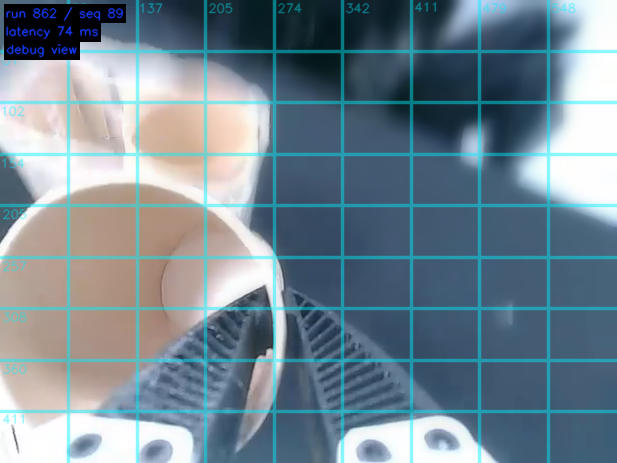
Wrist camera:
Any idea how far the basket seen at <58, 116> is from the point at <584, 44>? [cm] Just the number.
91.7
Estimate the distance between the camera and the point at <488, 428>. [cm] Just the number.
35.8
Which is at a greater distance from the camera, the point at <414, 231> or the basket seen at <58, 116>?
point at <414, 231>
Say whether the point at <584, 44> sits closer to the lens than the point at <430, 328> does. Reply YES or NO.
NO
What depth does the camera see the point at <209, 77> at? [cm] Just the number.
46.4
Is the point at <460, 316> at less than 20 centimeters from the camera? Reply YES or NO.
NO
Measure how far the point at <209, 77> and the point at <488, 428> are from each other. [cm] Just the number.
42.7
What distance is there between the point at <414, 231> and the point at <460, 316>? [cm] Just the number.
9.0
